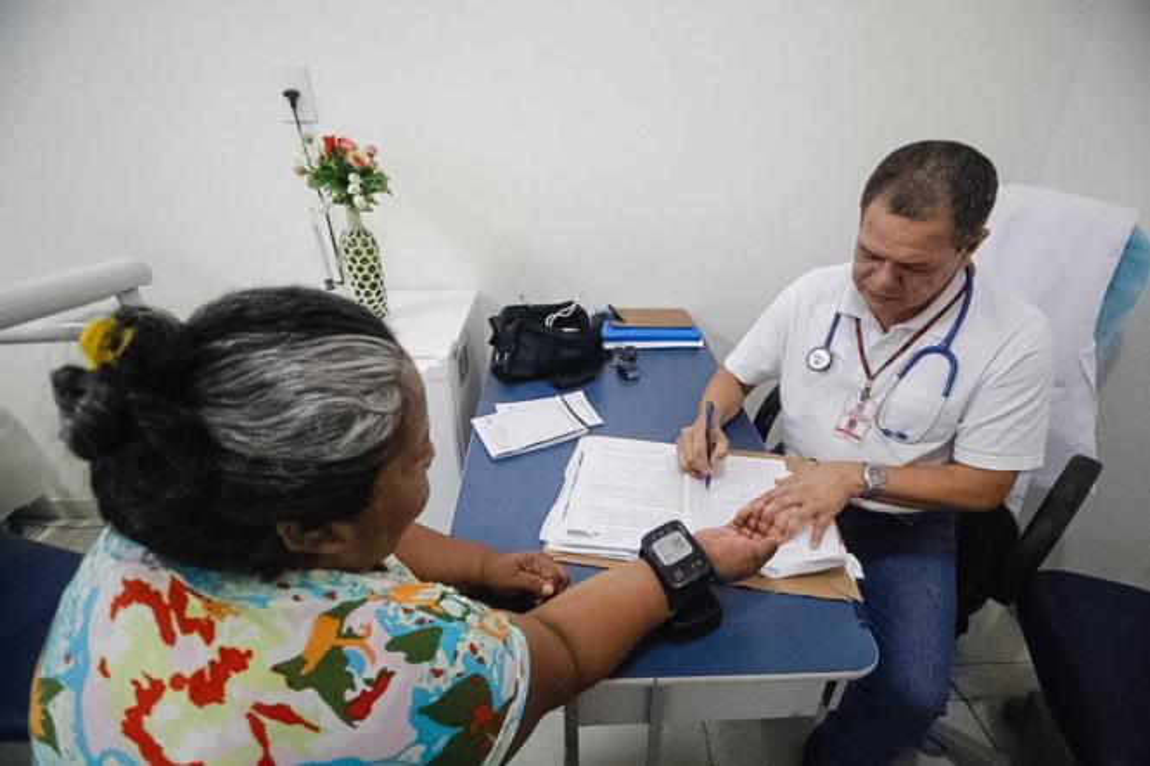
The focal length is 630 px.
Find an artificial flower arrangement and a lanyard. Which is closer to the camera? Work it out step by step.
Artificial flower arrangement: at (345, 172), depth ≈ 122.3 cm
Lanyard: at (901, 348), depth ≈ 101.7 cm
Compare the depths: 101.7 < 122.3
Answer: lanyard
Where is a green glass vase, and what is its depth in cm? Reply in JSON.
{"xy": [364, 265], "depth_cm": 130.2}
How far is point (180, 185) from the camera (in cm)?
142.1
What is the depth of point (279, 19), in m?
1.279
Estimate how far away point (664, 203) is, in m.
1.492
